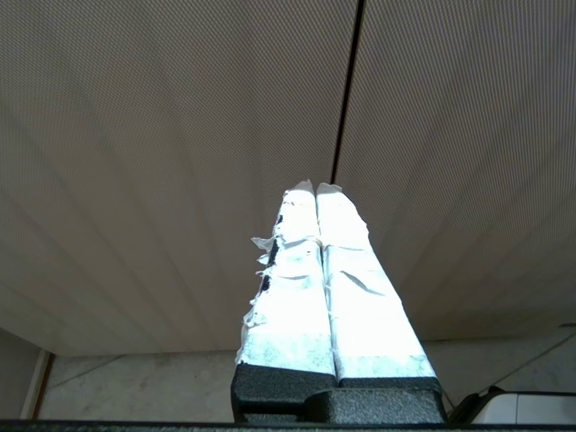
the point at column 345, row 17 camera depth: 7.0 in
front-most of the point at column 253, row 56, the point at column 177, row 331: The point at column 253, row 56
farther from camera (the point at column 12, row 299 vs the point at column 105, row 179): The point at column 12, row 299
